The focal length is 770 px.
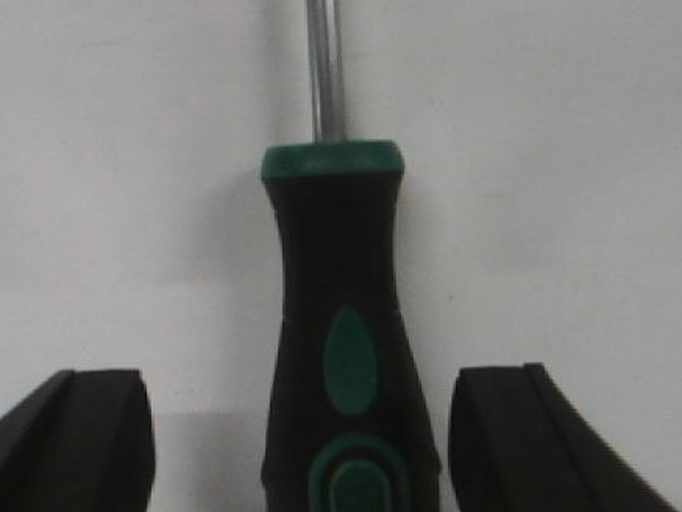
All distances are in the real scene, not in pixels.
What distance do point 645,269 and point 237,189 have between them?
77mm

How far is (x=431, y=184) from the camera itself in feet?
0.48

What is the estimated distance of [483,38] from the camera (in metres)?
0.14

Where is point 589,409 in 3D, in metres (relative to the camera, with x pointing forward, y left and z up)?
(0.150, -0.047, -0.029)

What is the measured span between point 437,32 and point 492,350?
0.06 meters

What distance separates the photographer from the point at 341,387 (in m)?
0.12

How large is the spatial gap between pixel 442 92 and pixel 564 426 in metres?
0.07

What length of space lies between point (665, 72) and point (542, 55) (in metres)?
0.02

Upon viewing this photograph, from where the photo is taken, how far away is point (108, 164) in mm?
145

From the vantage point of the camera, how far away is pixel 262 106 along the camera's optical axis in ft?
0.47

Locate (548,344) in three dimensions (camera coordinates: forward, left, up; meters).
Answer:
(0.148, -0.039, -0.016)

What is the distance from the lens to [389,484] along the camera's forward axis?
0.12 m

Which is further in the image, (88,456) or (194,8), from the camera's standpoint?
(194,8)

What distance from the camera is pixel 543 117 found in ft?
0.48

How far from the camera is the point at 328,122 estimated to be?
143 mm

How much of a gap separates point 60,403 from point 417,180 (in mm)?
76

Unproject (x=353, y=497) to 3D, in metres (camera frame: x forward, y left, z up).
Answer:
(0.123, -0.002, -0.038)

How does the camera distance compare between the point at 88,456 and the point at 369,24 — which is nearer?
the point at 88,456

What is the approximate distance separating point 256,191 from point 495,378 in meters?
0.06

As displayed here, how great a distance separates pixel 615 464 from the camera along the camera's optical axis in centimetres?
8.8
